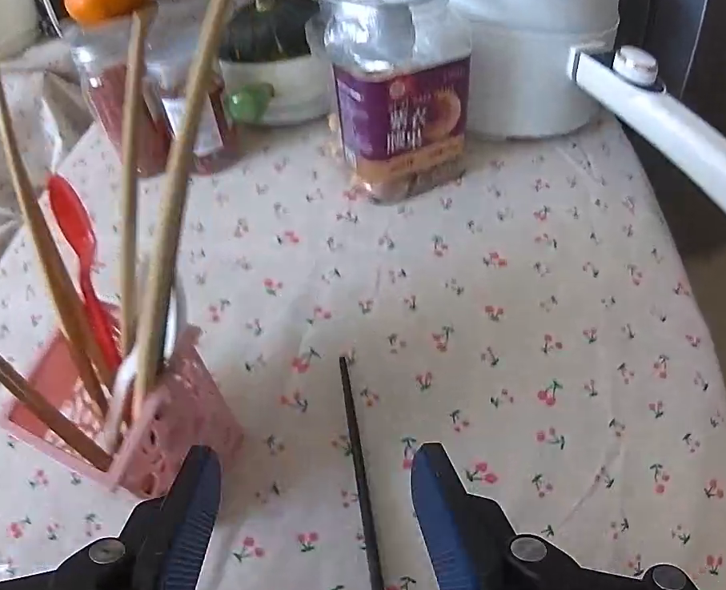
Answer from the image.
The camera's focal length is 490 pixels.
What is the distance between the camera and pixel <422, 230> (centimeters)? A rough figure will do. approximately 36 cm
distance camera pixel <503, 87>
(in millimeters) approximately 364 mm
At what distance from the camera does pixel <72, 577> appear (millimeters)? approximately 60 mm
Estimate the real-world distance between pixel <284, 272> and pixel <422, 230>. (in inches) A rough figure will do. approximately 4 in
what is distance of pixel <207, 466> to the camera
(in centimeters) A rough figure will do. approximately 11 cm
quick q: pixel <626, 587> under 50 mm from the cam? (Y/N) N
